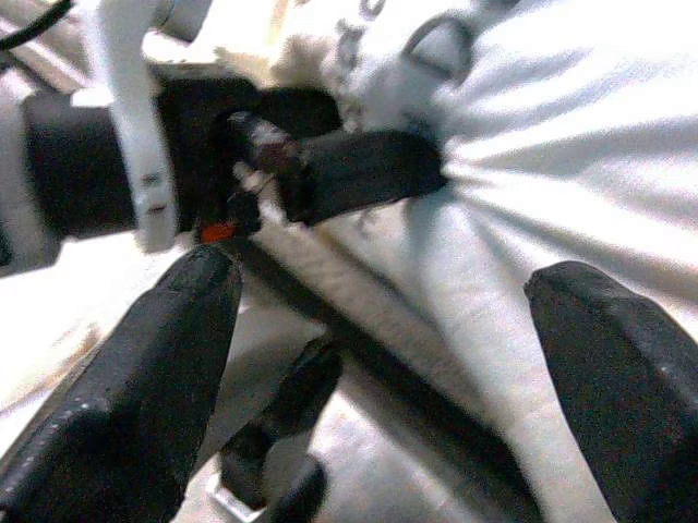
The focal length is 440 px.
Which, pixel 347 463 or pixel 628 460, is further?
pixel 347 463

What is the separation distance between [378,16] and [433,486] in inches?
22.59

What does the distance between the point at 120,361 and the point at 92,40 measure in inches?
3.97

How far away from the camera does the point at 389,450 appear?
1.991 feet

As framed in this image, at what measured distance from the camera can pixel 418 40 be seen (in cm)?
13.9

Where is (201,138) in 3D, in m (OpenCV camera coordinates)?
(-0.047, -0.038, 0.140)

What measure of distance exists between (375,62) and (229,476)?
1.354 ft

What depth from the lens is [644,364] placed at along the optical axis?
0.210ft

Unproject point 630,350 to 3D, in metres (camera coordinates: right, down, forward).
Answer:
(0.042, 0.014, 0.067)

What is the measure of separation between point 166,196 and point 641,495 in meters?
0.133

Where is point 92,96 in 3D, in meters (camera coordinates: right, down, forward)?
(-0.076, -0.048, 0.131)

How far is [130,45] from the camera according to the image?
12.1 cm

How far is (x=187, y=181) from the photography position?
0.141 metres

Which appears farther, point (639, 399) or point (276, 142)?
point (276, 142)

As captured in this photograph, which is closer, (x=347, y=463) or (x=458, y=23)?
(x=458, y=23)

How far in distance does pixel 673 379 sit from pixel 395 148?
105 mm

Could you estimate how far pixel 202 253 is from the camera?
0.091 meters

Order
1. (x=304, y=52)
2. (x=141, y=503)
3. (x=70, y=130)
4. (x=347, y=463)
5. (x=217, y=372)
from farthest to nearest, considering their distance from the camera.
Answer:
(x=347, y=463), (x=304, y=52), (x=70, y=130), (x=217, y=372), (x=141, y=503)

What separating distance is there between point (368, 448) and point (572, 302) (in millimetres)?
588

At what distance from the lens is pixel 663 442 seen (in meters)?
0.060

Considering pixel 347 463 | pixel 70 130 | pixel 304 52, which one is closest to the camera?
pixel 70 130

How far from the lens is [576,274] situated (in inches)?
3.55

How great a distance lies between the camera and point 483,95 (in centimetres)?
12.5
